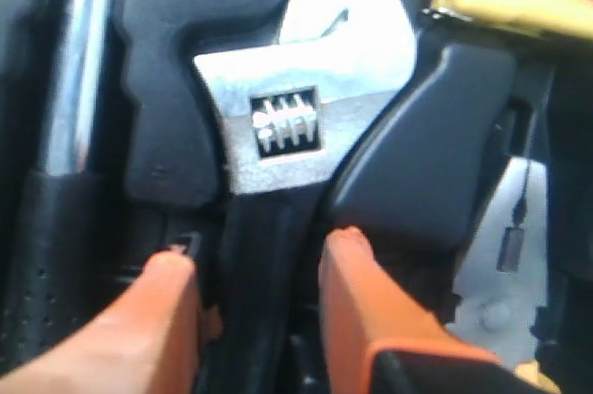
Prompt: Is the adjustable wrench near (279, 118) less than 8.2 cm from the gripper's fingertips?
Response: Yes.

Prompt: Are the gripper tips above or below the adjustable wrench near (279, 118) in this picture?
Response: Below.

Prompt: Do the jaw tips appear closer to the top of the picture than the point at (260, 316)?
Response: Yes.

